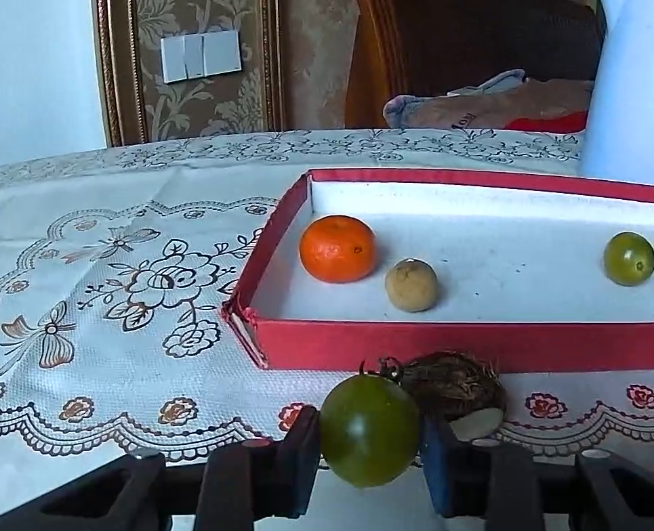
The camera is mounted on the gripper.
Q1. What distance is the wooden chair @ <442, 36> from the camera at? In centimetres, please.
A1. 132.0

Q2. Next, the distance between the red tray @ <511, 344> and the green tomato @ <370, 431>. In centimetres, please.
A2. 10.3

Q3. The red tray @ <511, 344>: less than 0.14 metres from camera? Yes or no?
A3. no

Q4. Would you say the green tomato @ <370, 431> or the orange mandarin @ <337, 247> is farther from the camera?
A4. orange mandarin

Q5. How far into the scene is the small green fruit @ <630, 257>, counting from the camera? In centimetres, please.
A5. 26.6

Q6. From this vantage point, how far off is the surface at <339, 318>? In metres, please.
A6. 0.266

